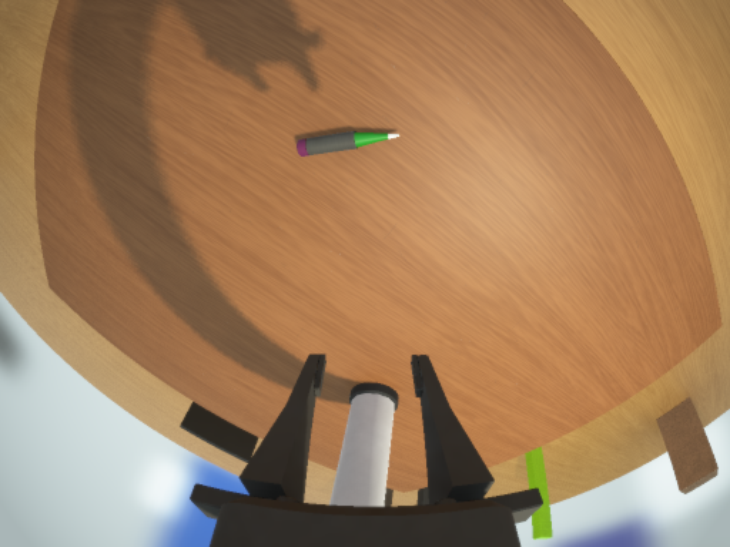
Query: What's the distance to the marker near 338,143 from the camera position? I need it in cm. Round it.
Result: 29 centimetres
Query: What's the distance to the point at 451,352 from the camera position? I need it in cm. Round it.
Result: 46 centimetres
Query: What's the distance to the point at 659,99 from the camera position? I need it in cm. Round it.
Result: 60 centimetres
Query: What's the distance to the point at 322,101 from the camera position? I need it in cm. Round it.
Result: 28 centimetres
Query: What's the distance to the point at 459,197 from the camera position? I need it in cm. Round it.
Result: 32 centimetres
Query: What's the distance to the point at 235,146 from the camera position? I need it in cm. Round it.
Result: 32 centimetres
